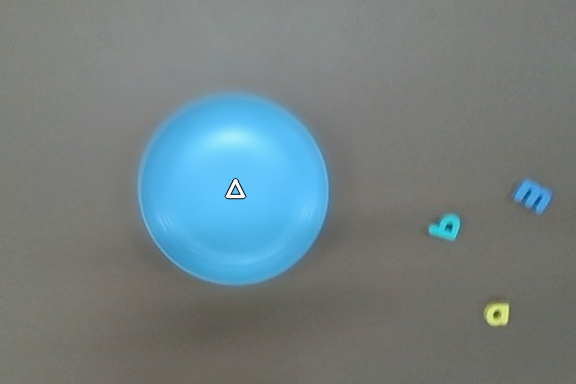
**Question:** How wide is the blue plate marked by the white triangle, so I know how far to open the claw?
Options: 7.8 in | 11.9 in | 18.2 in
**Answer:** 7.8 in

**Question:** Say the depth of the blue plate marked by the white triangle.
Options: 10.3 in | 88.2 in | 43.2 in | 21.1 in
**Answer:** 21.1 in

